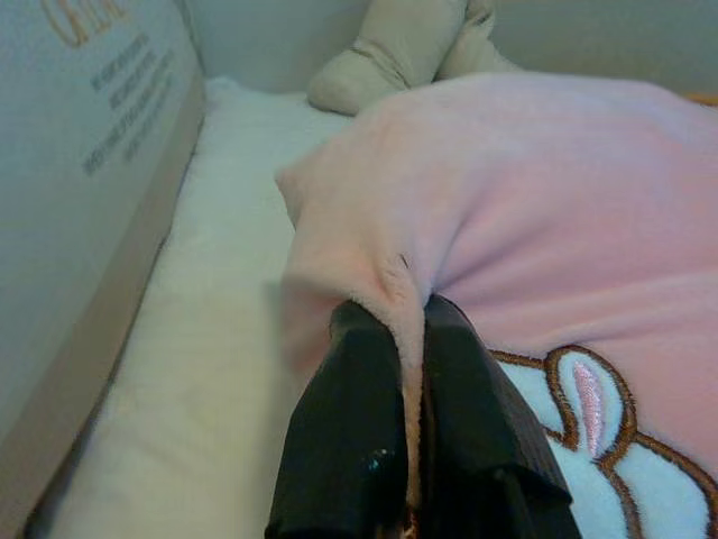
depth from camera for the spot at pixel x=415, y=402
Options: 1.3 in | 2.7 in
2.7 in
From the camera, how far is the spot at pixel x=63, y=23?
Options: 6.9 in | 14.7 in
14.7 in
At what distance from the camera does the spot at pixel x=246, y=117 appear?
Options: 33.0 in | 47.4 in
33.0 in
How far does the camera sit from the spot at pixel x=79, y=464?
Options: 11.7 in | 24.8 in | 5.5 in
11.7 in
What's the depth of the spot at pixel x=505, y=195 in this frame?
Options: 7.7 in | 12.8 in | 4.6 in | 21.2 in
4.6 in
Checking: how far is the spot at pixel x=599, y=144 from my camera right now?
Options: 3.0 in | 5.6 in
5.6 in
